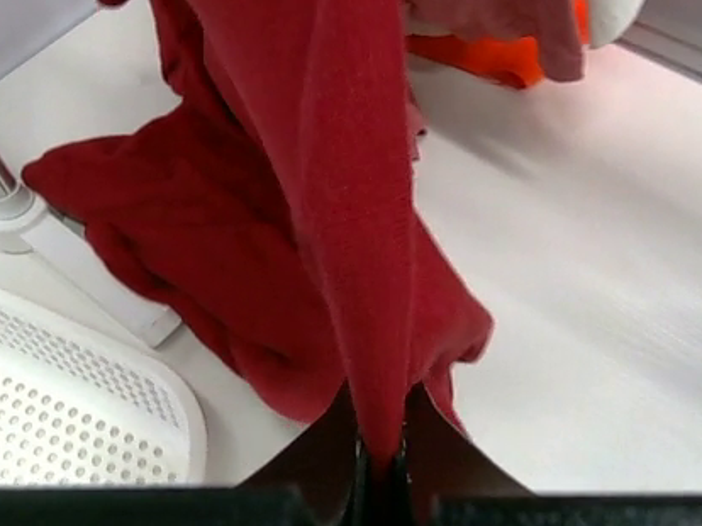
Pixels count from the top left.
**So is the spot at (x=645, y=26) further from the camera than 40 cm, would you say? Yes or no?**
yes

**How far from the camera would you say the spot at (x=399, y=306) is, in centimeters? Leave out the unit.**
10.2

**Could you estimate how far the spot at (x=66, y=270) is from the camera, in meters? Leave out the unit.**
0.521

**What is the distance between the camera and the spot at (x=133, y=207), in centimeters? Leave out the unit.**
52.8

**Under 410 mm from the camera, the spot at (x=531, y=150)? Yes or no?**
no

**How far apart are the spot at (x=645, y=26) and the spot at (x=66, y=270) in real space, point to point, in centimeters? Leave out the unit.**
57.4

